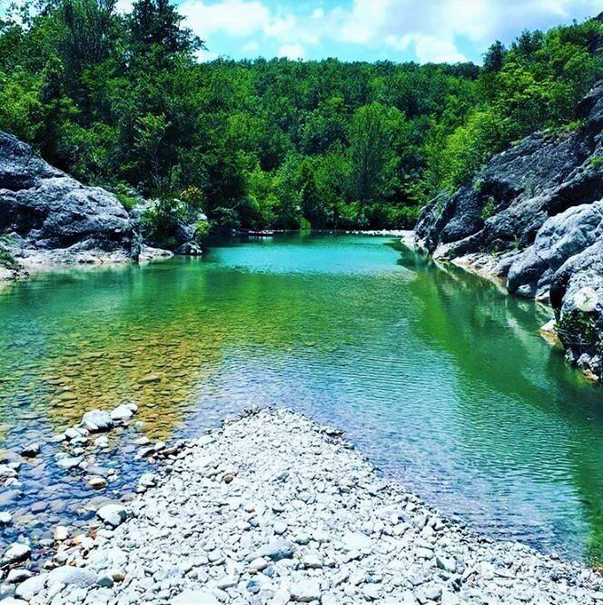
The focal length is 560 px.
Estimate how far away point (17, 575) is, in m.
8.062
